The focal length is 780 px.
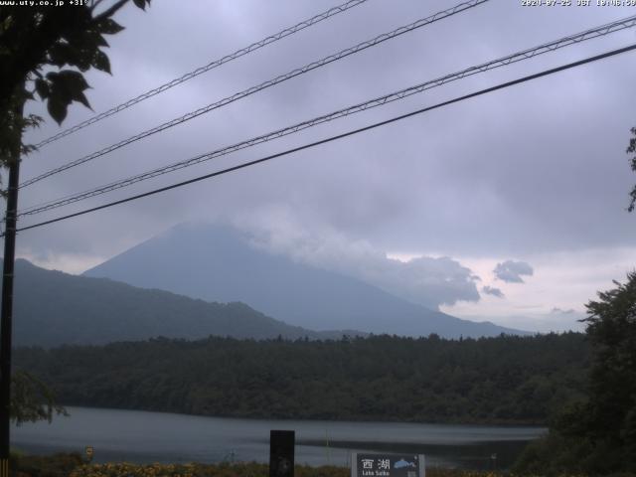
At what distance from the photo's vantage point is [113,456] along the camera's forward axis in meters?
37.0

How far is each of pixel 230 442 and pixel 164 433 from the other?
14.0 m

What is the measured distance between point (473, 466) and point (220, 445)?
2124cm

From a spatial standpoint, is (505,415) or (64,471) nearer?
(64,471)

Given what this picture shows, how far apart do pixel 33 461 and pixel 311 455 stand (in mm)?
20512

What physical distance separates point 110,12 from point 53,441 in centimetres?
5273

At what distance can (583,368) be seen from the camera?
233 feet

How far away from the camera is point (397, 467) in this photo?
401 inches

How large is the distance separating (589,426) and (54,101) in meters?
23.5

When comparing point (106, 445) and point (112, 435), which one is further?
point (112, 435)

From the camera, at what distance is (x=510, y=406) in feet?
254

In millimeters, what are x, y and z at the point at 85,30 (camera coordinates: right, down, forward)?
(-935, -839, 3154)

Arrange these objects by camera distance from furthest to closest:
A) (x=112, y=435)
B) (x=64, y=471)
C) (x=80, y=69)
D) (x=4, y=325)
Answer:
(x=112, y=435), (x=64, y=471), (x=4, y=325), (x=80, y=69)

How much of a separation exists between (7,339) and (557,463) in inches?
691

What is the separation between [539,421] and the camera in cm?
7394

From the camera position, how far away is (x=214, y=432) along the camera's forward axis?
64188 mm

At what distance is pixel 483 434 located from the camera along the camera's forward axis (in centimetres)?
6284

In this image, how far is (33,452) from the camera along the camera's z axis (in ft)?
132

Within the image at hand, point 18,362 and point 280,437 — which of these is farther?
point 18,362

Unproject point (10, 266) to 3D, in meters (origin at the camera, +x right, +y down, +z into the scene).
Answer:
(-5.97, 0.55, 15.20)

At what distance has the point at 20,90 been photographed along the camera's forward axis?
12.3 feet

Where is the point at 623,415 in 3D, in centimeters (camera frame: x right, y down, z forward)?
(905, 525, 2319)

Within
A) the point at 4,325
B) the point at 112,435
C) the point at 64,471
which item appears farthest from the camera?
the point at 112,435
